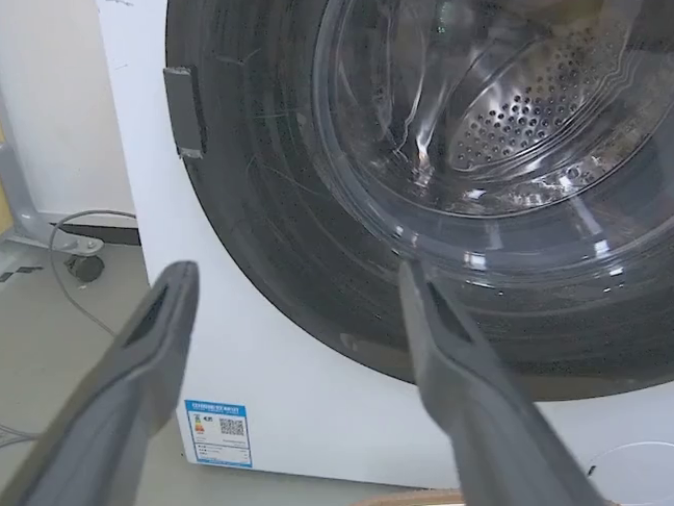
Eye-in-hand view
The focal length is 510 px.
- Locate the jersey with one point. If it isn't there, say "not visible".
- not visible
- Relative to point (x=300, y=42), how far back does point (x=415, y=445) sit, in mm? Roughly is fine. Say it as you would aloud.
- two hundred one millimetres
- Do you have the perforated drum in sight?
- yes
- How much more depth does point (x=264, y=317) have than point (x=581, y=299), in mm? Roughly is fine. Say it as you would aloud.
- seventy-one millimetres
